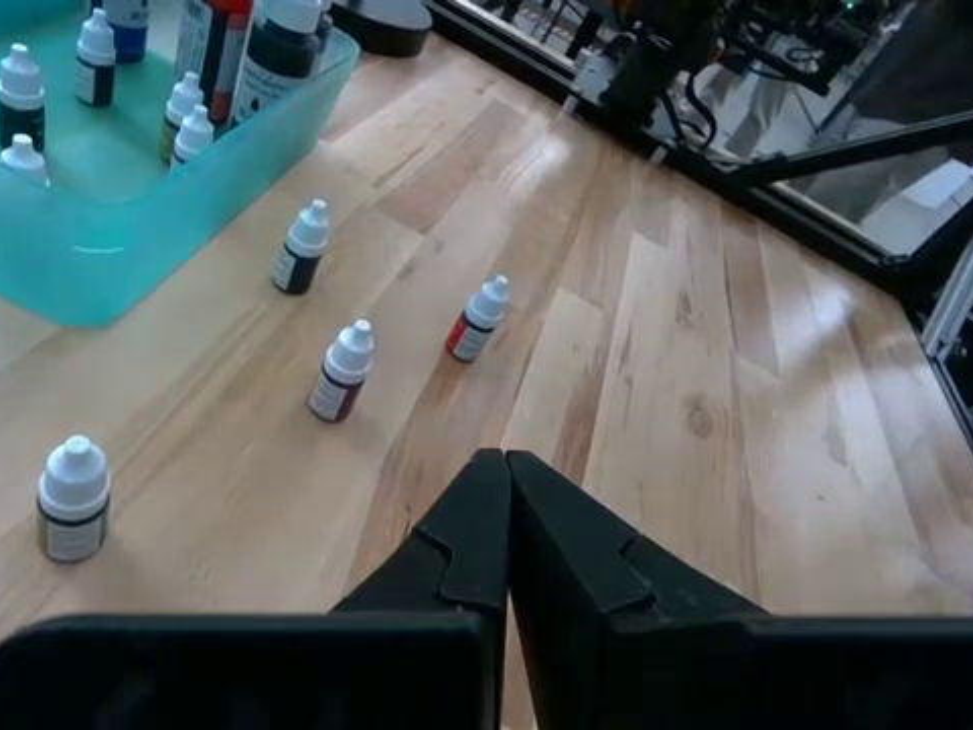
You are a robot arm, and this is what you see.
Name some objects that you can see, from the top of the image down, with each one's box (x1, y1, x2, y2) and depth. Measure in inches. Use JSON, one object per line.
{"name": "black bottle", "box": [233, 0, 322, 124], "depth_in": 13.5}
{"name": "small white dropper bottle", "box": [75, 8, 116, 107], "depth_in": 13.5}
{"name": "small white dropper bottle", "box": [160, 71, 203, 164], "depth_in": 13.0}
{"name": "small white dropper bottle", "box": [170, 103, 215, 168], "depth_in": 12.5}
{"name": "small white dropper bottle", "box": [0, 134, 49, 187], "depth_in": 9.9}
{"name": "small white dropper bottle", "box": [272, 199, 328, 294], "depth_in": 12.1}
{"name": "small white dropper bottle", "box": [446, 276, 509, 363], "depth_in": 12.8}
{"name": "small white dropper bottle", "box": [308, 318, 375, 422], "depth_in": 10.3}
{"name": "small white dropper bottle", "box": [36, 436, 111, 562], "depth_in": 7.3}

